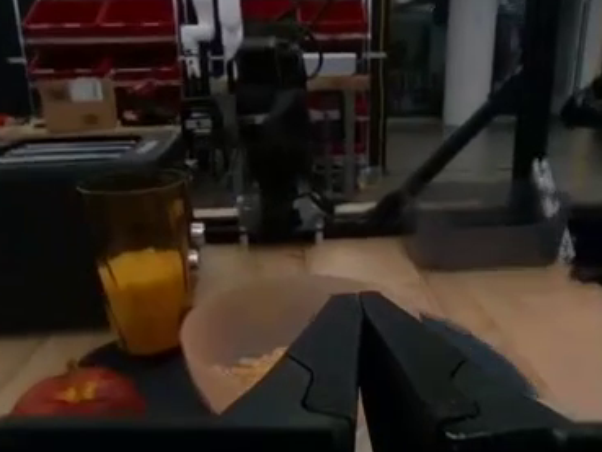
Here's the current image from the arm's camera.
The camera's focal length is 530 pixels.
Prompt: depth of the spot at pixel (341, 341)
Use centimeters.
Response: 8.0 centimeters

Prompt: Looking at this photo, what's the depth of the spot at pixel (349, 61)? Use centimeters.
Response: 273.1 centimeters

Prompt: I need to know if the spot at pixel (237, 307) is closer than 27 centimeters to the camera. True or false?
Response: false

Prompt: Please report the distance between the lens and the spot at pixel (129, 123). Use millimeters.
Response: 2859 millimeters

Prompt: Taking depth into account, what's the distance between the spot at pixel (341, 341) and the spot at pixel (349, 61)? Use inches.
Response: 110.3 inches

